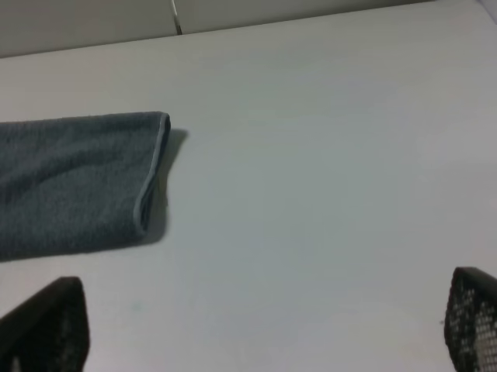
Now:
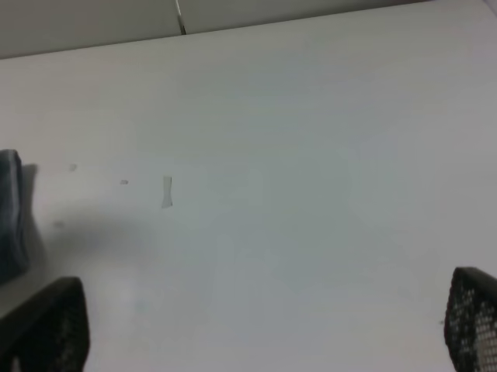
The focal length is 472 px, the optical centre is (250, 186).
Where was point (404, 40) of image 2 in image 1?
[401, 39]
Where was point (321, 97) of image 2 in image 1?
[318, 97]
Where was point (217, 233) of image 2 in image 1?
[215, 235]
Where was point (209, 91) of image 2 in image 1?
[206, 91]
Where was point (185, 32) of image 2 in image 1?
[181, 32]
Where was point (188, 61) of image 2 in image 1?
[184, 62]
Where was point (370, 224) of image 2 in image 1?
[369, 225]
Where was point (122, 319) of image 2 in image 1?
[121, 323]
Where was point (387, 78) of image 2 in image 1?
[384, 78]
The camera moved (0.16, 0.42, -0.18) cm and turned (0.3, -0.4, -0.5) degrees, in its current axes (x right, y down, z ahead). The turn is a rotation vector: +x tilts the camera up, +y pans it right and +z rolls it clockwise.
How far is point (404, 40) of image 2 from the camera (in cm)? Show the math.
Match in image 1: (401, 39)
Lens distortion: small
Corrected for the turn = (401, 39) rotated by (-0.3, 0.4, 0.5) degrees = (406, 43)
Parallax in y = 43 − 40 = 3 px, too small to triangulate
Depth by eye ≈ 60.9 cm
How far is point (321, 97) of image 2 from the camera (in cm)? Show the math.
Match in image 1: (318, 97)
Lens distortion: small
Corrected for the turn = (318, 97) rotated by (-0.3, 0.4, 0.5) degrees = (322, 100)
Parallax in y = 100 − 97 = 3 px, too small to triangulate
Depth by eye ≈ 55.4 cm
